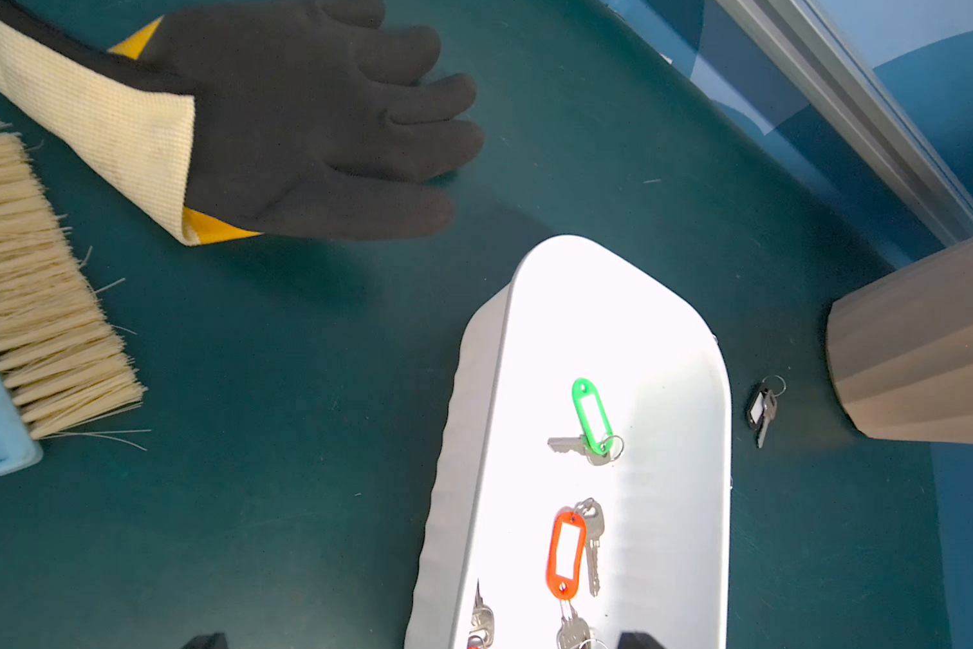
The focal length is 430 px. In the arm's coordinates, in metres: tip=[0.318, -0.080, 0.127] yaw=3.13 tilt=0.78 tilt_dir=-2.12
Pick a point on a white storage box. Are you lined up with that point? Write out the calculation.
White storage box: at (582, 317)
Spot straight below the gripper: (309, 551)
Error right in the picture ≈ 0.142 m
Error up in the picture ≈ 0.114 m
Picture right, in the arm's axes = (cos(yaw), sin(yaw)) = (cos(3.13), sin(3.13)) = (-1.000, 0.012)
Picture up, in the arm's axes = (-sin(yaw), cos(yaw)) = (-0.012, -1.000)
Move = error right × picture right + error up × picture up = 0.142 × (-1.000, 0.012) + 0.114 × (-0.012, -1.000) = (-0.143, -0.112) m
New position = tip + move = (0.318, -0.080) + (-0.143, -0.112) = (0.175, -0.192) m
Length of the move = √((-0.143)² + (-0.112)²) = 0.182 m
Lined up (within 0.02 m)? 0.182 ≥ 0.02, so no
